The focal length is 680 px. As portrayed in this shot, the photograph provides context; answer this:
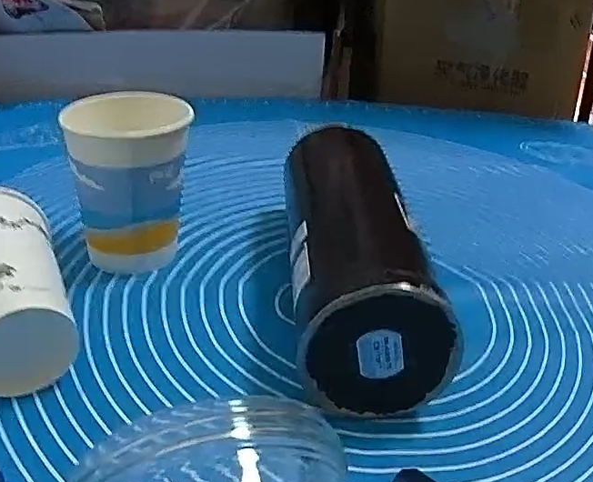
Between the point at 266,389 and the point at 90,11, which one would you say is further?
the point at 90,11

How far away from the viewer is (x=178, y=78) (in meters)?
0.61

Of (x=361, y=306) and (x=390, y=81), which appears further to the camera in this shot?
(x=390, y=81)

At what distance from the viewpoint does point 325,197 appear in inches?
12.64

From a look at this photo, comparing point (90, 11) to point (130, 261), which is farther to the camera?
point (90, 11)

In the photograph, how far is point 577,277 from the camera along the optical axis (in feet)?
1.30

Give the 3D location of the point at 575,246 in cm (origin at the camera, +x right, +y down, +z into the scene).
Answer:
(18.8, 0.0, 43.0)

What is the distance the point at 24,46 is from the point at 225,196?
0.982ft

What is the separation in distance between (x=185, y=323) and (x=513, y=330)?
0.17 metres

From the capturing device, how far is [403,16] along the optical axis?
2.221 feet

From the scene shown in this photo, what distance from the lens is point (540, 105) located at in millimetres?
711

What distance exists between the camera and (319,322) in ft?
0.82

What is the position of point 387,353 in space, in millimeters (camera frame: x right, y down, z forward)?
(36, 43, 259)

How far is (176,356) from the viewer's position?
11.74 inches

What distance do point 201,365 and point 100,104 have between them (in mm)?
156

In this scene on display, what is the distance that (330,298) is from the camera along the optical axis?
0.25 metres

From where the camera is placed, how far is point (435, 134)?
0.59 metres

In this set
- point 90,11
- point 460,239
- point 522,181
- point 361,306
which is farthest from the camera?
point 90,11

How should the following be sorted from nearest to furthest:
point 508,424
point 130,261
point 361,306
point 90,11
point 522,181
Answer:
point 361,306
point 508,424
point 130,261
point 522,181
point 90,11

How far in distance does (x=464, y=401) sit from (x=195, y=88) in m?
0.42

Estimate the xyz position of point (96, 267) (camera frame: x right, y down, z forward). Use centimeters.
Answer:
(-10.7, 1.4, 35.4)

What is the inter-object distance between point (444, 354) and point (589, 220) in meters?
0.27

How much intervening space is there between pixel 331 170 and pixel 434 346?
12.1 centimetres
